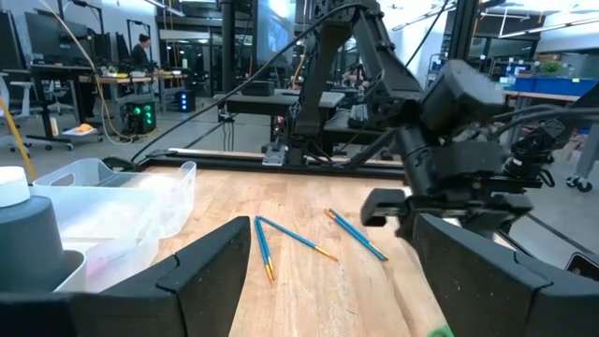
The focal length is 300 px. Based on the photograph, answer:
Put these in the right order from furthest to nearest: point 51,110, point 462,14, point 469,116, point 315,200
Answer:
point 51,110, point 462,14, point 315,200, point 469,116

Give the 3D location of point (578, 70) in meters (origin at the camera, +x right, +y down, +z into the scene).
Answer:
(3.393, -1.236, 3.679)

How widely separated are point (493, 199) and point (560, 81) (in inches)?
162.65

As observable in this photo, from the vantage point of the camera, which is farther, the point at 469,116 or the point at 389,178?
the point at 389,178

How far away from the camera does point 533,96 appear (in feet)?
11.30

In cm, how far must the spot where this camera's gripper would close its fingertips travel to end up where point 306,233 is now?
39.0

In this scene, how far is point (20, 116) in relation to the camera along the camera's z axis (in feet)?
11.26

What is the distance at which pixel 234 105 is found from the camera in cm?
116.5

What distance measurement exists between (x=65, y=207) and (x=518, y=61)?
5878 millimetres

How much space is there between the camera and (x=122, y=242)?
30.9 cm

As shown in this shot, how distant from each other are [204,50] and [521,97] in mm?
4943

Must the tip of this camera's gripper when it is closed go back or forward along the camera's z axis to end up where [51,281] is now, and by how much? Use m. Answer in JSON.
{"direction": "forward", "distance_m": 0.123}

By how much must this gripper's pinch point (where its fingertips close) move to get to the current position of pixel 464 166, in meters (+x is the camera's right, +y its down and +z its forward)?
(0.148, -0.024, 0.183)

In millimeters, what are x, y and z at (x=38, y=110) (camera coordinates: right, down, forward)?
(-3179, -733, 3624)

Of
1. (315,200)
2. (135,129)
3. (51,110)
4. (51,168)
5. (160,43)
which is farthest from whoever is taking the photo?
(160,43)

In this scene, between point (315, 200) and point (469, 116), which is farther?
point (315, 200)

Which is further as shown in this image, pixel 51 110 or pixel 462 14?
pixel 51 110

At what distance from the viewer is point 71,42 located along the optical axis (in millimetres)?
3762

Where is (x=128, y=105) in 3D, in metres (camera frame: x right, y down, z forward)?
(-2.628, -1.006, 4.567)

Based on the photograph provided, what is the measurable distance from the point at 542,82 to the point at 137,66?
566.6 centimetres

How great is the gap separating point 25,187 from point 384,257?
0.40m

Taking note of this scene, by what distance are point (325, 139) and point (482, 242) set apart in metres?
1.04

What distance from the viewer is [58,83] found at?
3921mm

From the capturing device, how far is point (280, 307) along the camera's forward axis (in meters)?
0.33

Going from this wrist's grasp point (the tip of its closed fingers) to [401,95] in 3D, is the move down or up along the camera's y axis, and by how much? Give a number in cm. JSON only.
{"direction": "up", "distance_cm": 11.6}

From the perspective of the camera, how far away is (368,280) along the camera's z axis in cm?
38.6

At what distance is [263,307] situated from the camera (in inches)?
13.05
